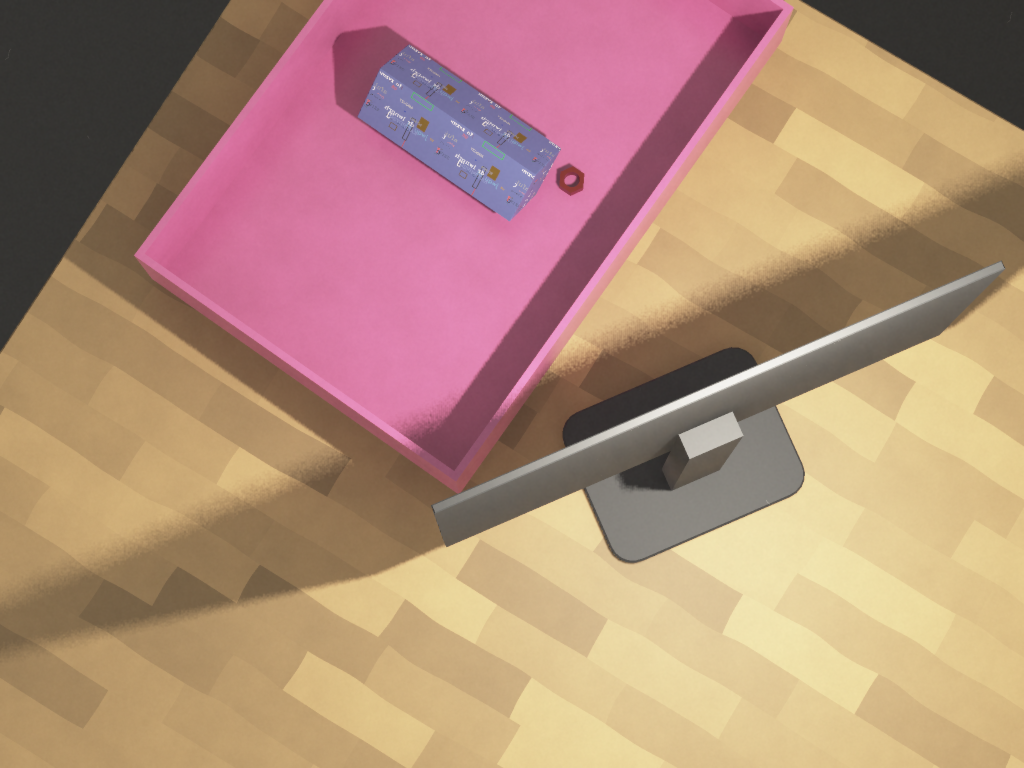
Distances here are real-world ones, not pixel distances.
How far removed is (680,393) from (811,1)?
40.47 inches

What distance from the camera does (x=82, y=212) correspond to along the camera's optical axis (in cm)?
330.0

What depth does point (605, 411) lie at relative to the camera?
2503mm

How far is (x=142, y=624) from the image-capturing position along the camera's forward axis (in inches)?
97.66

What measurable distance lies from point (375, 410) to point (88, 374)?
0.31 meters

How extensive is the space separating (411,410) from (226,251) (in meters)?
0.26

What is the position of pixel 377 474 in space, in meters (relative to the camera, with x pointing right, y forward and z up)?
(-0.141, 2.504, -0.095)

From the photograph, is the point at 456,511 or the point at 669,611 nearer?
the point at 456,511

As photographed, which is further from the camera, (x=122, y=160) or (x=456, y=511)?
(x=122, y=160)

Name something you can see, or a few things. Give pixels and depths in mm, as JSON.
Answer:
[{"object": "box", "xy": [458, 132], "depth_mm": 2469}]

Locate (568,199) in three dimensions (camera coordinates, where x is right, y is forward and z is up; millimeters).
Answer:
(60, 2546, 197)

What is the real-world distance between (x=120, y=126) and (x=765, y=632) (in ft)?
4.33

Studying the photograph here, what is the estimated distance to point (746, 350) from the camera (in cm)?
252.3

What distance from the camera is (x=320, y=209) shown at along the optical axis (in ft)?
8.35

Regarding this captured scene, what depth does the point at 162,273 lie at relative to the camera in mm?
2416

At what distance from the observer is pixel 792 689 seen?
2468mm

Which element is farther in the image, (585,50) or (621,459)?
(585,50)

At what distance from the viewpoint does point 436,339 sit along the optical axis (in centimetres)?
252.3
